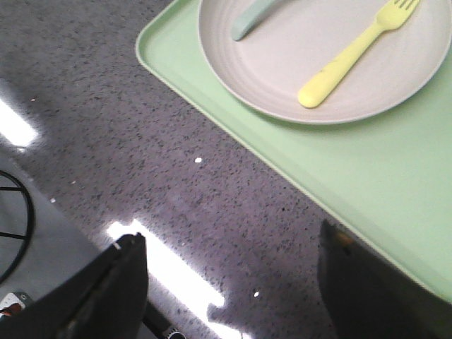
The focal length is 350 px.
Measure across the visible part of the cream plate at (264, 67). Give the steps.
True size ≈ 19.5 cm
Opposite edges: (207, 61), (441, 61)
Size in the image = 441 - 207 = 234 px
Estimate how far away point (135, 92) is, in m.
0.347
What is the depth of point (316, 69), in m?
0.328
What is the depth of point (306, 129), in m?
0.310
